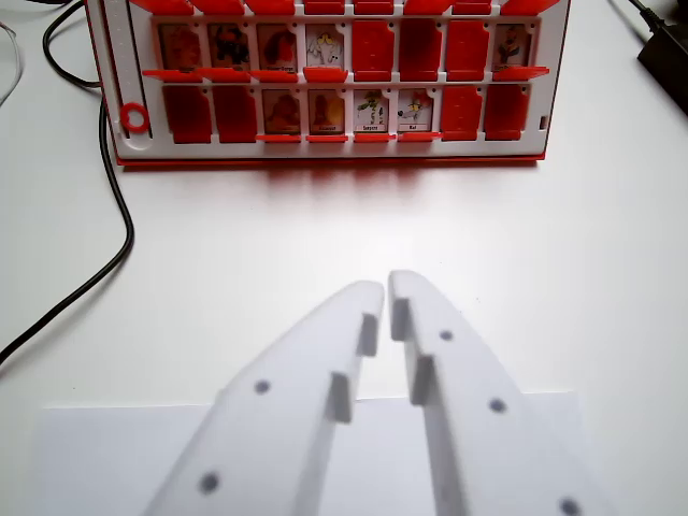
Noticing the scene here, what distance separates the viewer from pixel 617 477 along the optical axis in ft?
0.629

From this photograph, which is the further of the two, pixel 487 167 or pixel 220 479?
pixel 487 167

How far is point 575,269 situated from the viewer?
0.810ft

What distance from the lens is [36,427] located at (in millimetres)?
192

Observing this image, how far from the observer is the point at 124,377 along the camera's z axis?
8.12 inches

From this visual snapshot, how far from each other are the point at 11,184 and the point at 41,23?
0.184 m

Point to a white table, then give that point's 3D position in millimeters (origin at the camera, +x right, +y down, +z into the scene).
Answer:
(323, 237), at (-17, -7, 252)

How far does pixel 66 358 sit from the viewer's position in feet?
0.686

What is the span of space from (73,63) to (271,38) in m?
0.195

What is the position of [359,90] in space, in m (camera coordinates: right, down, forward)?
(0.008, -0.109, 0.259)

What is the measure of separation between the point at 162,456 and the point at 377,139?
22.5 centimetres

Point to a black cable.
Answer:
(129, 231)

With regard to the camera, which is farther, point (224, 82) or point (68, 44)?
point (68, 44)

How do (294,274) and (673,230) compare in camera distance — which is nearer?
(294,274)

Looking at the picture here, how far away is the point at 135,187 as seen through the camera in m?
0.263

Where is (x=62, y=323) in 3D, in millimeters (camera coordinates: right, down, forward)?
(-167, 45, 218)

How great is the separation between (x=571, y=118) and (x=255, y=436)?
34.5 cm

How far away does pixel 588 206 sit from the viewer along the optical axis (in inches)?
10.58

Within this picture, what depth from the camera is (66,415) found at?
0.195m
